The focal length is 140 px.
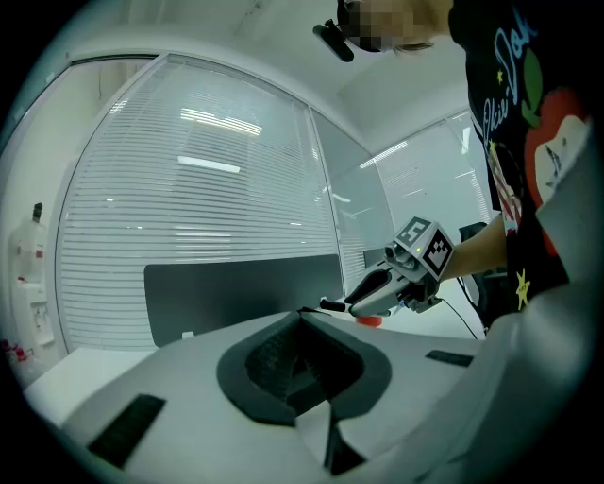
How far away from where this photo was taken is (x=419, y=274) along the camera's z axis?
0.538 ft

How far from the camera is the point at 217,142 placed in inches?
19.59

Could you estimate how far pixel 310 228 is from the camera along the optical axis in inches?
28.60

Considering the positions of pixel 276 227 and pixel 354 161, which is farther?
pixel 354 161

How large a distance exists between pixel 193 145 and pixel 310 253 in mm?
704

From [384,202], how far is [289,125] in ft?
4.619

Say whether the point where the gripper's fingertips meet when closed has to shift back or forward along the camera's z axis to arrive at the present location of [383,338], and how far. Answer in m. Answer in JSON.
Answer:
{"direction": "back", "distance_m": 0.058}

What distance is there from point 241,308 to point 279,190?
522mm

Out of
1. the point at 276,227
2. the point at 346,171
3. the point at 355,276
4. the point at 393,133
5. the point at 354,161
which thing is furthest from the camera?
the point at 393,133

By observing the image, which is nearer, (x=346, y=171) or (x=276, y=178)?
(x=276, y=178)

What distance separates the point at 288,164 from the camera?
0.728 meters

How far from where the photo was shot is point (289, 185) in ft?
2.289

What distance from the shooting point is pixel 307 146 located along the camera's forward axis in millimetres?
884

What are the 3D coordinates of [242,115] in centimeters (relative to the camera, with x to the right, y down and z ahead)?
(-31.4, -66.9, 60.2)

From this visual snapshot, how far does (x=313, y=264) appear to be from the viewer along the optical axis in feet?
2.065

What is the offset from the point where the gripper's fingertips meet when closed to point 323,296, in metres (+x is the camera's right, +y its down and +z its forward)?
(0.100, 0.213, 0.518)

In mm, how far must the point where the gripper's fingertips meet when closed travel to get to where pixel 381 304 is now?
143

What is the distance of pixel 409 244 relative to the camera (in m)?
0.186

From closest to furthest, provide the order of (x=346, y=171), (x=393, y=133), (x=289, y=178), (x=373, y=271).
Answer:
(x=373, y=271) < (x=289, y=178) < (x=346, y=171) < (x=393, y=133)

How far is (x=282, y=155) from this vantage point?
72.0cm

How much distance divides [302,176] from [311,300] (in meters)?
0.652

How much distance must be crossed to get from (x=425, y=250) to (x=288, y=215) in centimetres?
56.0

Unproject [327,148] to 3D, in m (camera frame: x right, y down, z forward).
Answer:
(0.217, -0.718, 1.021)

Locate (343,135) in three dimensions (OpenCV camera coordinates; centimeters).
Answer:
(47.8, -114.1, 134.2)

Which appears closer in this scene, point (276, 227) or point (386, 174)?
point (276, 227)

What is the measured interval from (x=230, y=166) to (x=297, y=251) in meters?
0.469

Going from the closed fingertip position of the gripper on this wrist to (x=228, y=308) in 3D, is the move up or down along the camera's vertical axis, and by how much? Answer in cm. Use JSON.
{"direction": "down", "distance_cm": 15.8}
